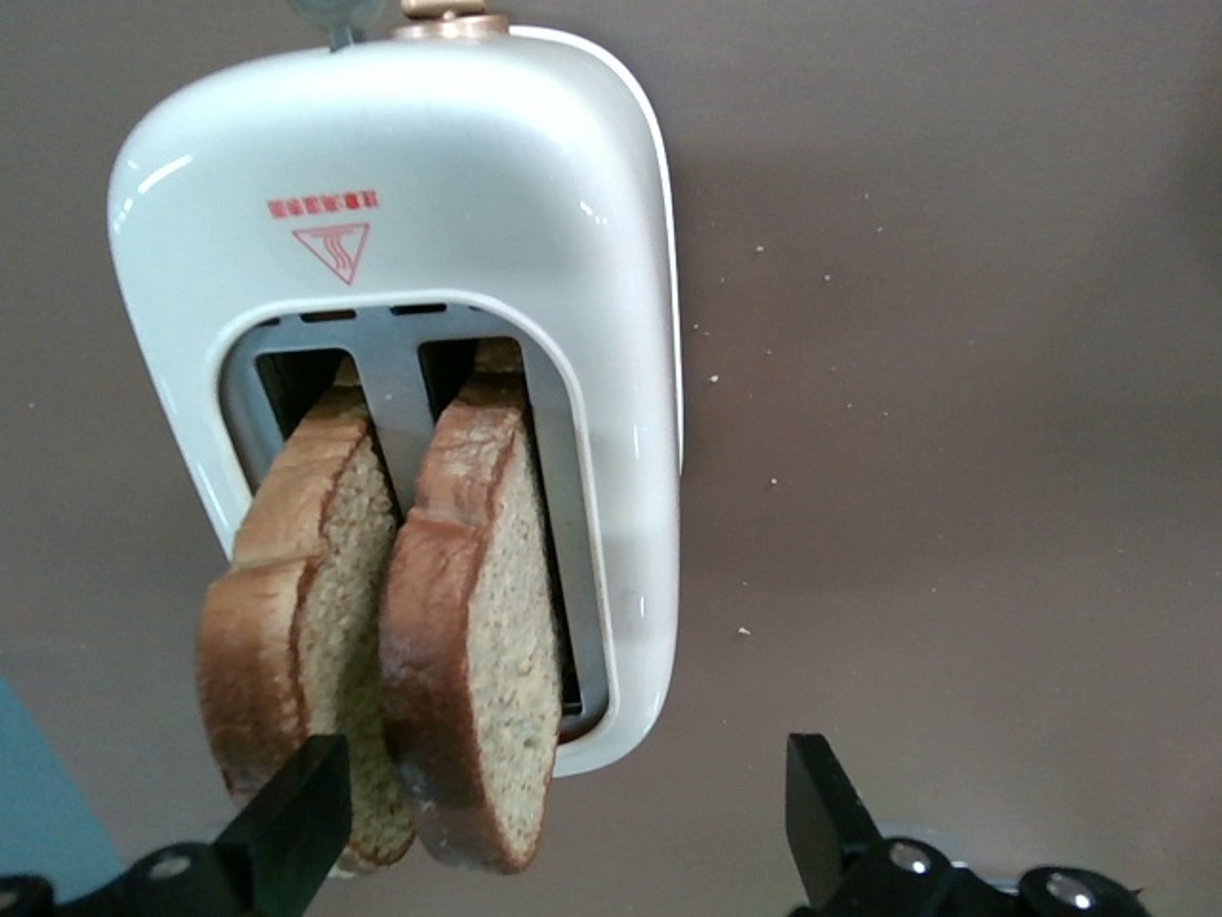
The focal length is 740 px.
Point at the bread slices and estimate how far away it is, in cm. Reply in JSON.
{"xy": [392, 633], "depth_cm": 14.2}
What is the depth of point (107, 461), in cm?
39.0
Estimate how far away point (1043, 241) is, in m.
0.31
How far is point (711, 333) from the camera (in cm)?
33.7
